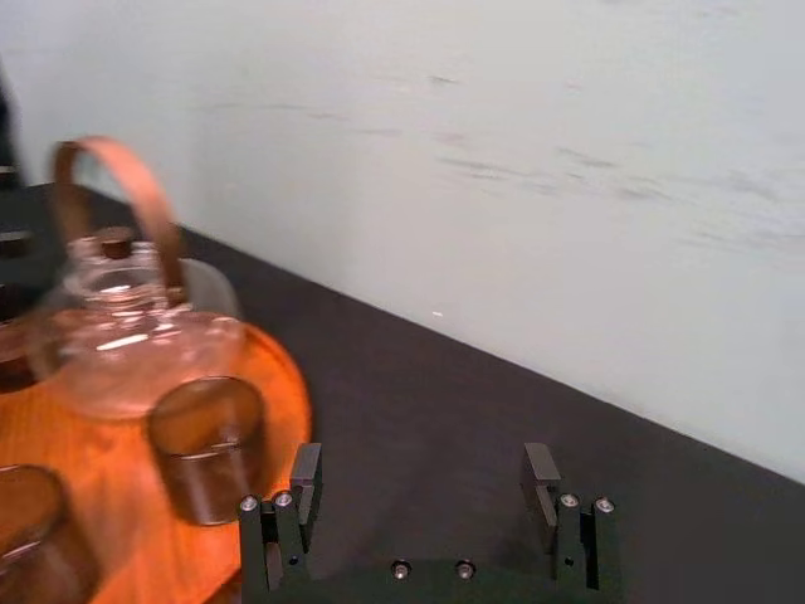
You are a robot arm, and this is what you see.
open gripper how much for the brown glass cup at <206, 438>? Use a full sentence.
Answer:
The brown glass cup at <206, 438> has a width of 5.7 cm.
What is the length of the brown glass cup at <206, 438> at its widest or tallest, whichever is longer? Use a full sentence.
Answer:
Physically, the brown glass cup at <206, 438> is about 8.4 cm in length.
